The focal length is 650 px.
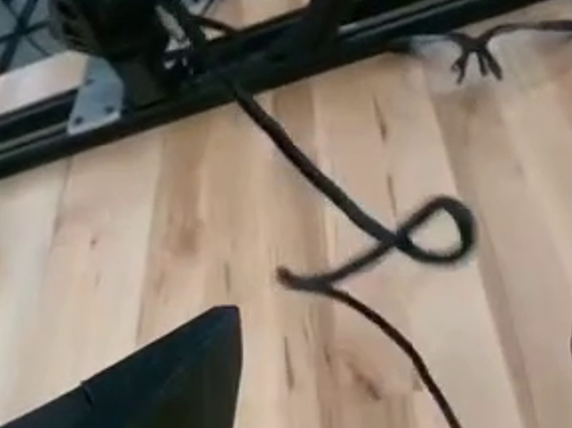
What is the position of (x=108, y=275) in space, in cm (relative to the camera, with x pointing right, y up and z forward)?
(-12.6, -4.5, 47.9)

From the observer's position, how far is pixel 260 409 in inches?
14.22

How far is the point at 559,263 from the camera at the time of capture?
13.54 inches

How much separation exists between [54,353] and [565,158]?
1.174 ft

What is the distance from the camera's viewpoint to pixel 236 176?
495mm

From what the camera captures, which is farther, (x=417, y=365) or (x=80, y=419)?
(x=417, y=365)

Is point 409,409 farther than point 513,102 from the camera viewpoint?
No

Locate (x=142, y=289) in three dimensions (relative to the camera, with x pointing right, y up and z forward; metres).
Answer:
(-0.097, -0.052, 0.457)

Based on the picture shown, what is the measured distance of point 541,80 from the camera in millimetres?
435

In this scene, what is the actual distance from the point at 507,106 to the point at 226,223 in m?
0.213

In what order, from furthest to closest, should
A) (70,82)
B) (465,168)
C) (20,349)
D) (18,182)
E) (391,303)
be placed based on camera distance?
(70,82), (18,182), (20,349), (465,168), (391,303)

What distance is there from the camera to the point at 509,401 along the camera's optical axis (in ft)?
1.009

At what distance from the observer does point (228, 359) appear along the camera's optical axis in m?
0.096

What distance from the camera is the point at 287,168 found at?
0.478 meters

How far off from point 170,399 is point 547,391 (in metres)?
0.278

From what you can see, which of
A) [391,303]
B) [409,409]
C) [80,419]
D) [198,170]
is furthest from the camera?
[198,170]

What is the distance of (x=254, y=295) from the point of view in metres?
0.414

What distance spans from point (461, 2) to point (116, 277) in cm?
33.2

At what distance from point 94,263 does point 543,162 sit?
326mm

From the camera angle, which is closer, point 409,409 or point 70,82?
point 409,409

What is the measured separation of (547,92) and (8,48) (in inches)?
98.40

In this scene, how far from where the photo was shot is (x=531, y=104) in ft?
1.396

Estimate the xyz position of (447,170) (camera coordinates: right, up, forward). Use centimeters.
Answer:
(10.7, 2.9, 41.7)
